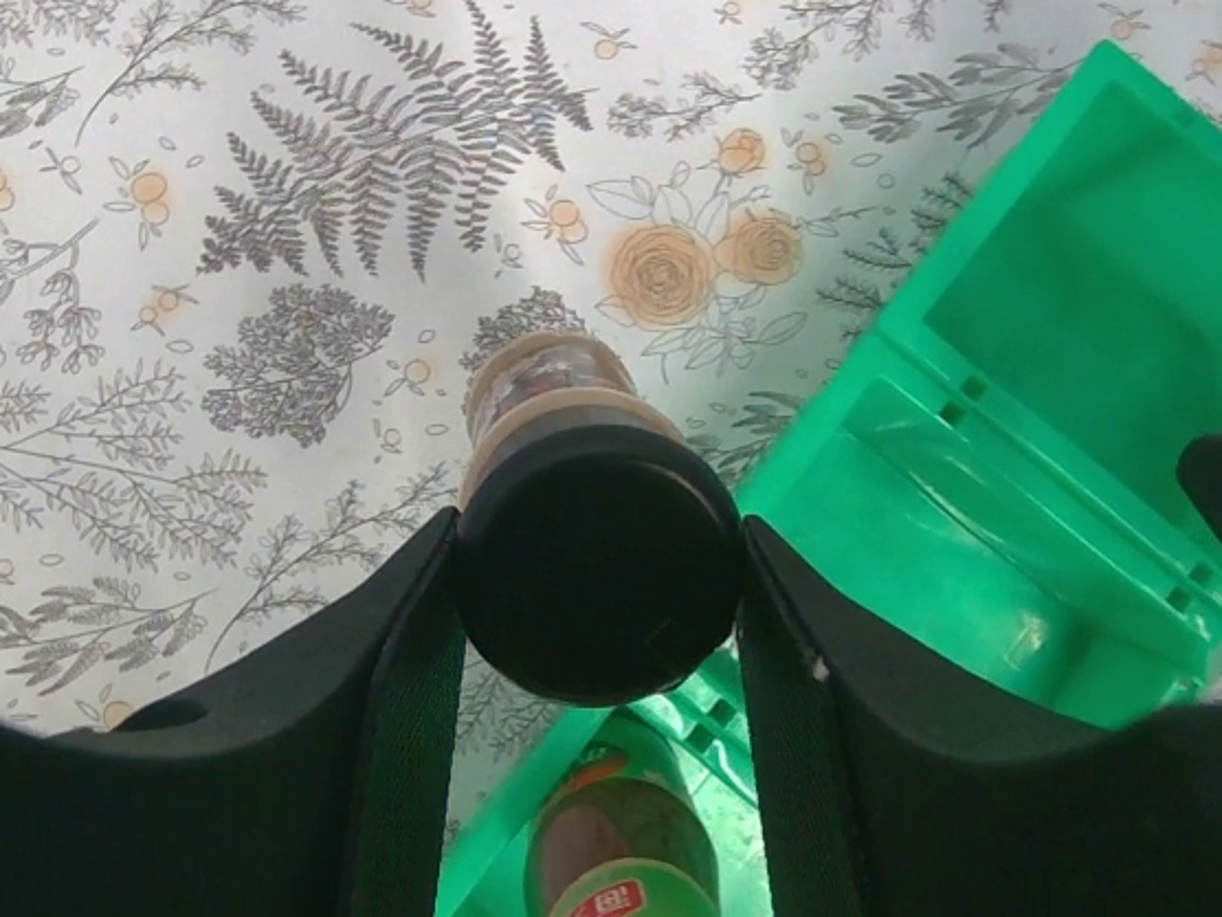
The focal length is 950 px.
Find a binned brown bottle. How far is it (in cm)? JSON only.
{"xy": [625, 865], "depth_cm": 21.7}
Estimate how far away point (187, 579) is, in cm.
34.2
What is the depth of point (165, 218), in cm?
35.0
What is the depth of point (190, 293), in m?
0.35
